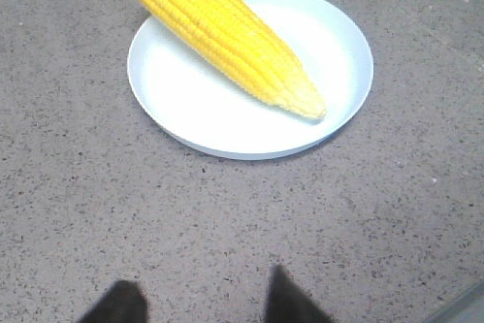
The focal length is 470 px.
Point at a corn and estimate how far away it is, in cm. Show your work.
Location: (215, 23)
Edge pixels: (218, 69), (260, 19)
Span in pixels = sqrt((260 - 218)**2 + (69 - 19)**2) = 65 px
Actual span ~ 4.5 cm
Depth = focal length * actual span / span in pixels = 470 * 4.5 / 65 = 32.5 cm
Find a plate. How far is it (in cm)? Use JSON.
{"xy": [189, 98], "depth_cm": 36.2}
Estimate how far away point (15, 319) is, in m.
0.277
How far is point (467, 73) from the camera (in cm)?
37.4
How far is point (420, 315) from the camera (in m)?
0.273
